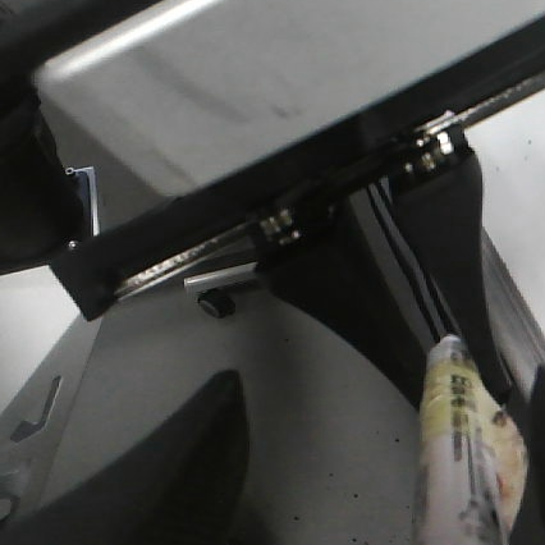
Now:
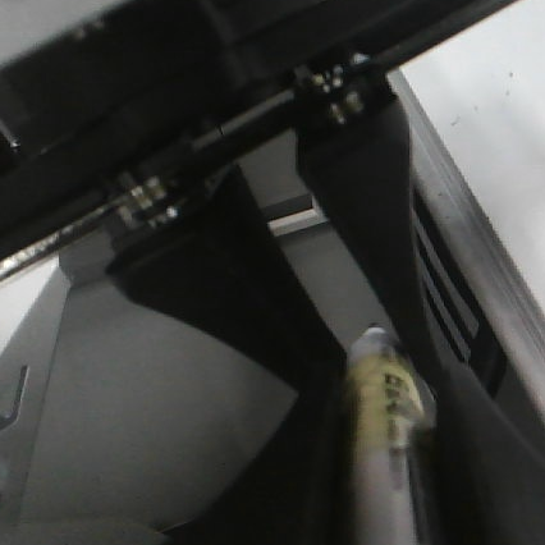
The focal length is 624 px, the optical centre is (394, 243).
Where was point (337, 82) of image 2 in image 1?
moved
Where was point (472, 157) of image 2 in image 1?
[493, 211]
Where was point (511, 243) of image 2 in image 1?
[525, 288]
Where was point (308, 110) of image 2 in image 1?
moved
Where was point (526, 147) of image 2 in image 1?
[541, 205]
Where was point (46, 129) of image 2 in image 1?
moved
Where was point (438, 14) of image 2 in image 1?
moved
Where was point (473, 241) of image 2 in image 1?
[492, 284]
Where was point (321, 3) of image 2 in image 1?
moved
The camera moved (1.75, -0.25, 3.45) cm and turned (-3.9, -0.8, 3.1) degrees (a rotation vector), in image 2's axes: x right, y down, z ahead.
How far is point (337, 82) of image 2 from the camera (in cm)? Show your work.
Match in image 1: it moved, so can't triangulate
Depth by eye: about 11.7 cm
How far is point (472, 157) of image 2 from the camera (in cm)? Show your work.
Match in image 1: (493, 211)
Lens distortion: small
Corrected for the turn = (493, 211) rotated by (3.9, 0.8, -3.1) degrees = (500, 162)
Parallax in x = 500 - 472 = 28 px
Pixels from centre = 500 - 394 = 106 px
Depth = (focal length * move right - pixels from centre * move ahead) / parallax = (624 * 1.75 - 106 * 3.45) / 28 = (1092 - 365.7) / 28 = 726.3 / 28 = 25.9 cm
